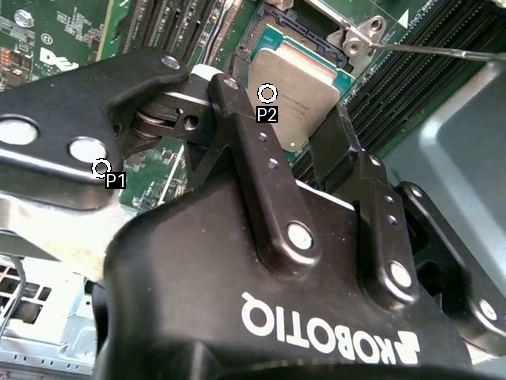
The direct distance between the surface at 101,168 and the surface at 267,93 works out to 10.3 centimetres.
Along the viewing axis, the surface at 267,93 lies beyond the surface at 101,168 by 8.5 centimetres.
